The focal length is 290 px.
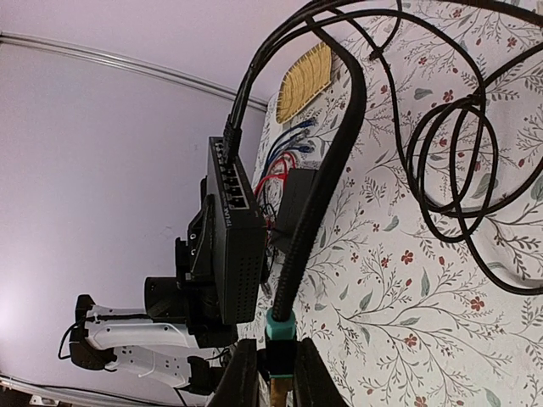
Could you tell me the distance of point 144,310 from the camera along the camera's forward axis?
1.269ft

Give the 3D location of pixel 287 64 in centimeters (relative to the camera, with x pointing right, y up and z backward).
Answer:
(3.6, 35.4, -69.0)

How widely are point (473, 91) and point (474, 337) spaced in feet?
0.854

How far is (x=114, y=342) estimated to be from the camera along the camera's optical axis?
0.362 metres

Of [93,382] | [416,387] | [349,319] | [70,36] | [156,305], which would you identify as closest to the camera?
[416,387]

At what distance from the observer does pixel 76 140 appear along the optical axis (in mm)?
674

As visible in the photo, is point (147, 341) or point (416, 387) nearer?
point (416, 387)

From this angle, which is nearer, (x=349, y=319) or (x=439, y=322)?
(x=439, y=322)

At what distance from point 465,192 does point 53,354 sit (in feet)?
3.352

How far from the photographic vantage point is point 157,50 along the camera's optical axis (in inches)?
26.96

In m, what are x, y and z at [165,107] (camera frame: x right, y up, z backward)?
(-0.323, 0.283, -0.792)

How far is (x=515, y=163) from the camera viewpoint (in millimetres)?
205

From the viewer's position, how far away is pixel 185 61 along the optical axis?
73.3 cm

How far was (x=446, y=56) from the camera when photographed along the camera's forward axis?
0.295 metres

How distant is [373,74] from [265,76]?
40.8 centimetres

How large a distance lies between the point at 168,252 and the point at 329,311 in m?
0.539

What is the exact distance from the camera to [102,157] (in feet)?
2.321
